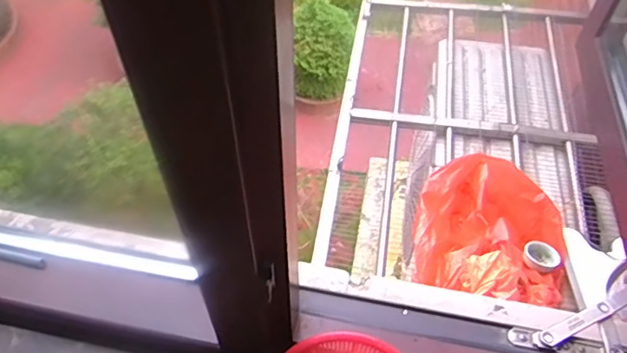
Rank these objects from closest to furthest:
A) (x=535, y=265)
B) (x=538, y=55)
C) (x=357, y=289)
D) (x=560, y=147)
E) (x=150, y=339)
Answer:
1. (x=150, y=339)
2. (x=357, y=289)
3. (x=535, y=265)
4. (x=560, y=147)
5. (x=538, y=55)

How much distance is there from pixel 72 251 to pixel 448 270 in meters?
0.608

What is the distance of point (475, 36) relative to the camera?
145.7 centimetres

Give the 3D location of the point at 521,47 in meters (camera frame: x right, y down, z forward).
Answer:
(0.549, -0.340, 1.429)

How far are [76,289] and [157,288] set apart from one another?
9.8cm

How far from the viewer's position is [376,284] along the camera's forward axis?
2.378 feet

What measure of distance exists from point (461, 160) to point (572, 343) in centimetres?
50.7

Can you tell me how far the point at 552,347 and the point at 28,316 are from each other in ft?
1.943

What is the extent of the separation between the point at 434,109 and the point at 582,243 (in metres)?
0.483

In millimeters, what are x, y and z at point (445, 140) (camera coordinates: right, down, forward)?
(295, -79, 1201)

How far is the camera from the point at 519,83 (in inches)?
52.24

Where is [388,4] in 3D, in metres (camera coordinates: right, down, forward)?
(0.211, -0.481, 1.507)

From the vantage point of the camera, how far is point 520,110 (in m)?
1.271

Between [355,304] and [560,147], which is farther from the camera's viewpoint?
[560,147]

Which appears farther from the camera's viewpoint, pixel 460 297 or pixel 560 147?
pixel 560 147

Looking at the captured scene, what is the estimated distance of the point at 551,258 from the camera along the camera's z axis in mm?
958

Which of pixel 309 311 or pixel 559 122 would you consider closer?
pixel 309 311

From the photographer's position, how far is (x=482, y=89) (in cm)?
132.0

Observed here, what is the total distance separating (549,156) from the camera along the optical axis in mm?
1161

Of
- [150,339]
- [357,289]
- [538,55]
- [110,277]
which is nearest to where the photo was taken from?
[150,339]

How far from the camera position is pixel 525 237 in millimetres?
987

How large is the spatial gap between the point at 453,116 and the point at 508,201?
299 millimetres

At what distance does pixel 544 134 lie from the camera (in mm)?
1189
